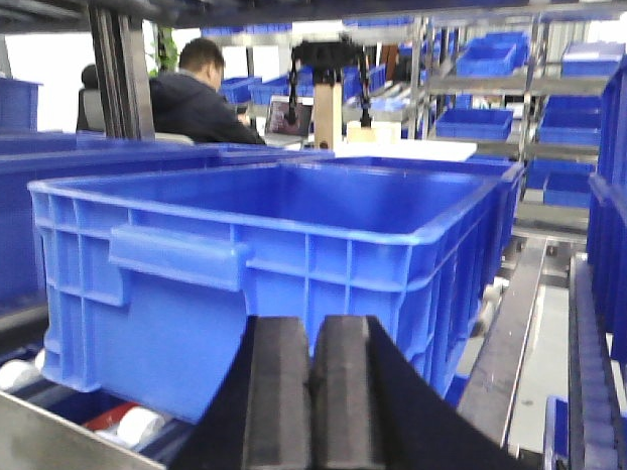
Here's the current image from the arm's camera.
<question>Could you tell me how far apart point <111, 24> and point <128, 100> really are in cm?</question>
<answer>The straight-line distance between point <111, 24> and point <128, 100> is 16.1 cm.</answer>
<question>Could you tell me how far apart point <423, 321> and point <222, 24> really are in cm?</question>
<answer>The straight-line distance between point <423, 321> and point <222, 24> is 87.3 cm.</answer>
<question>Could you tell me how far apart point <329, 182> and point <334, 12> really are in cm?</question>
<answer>The straight-line distance between point <329, 182> and point <334, 12> is 51.1 cm.</answer>
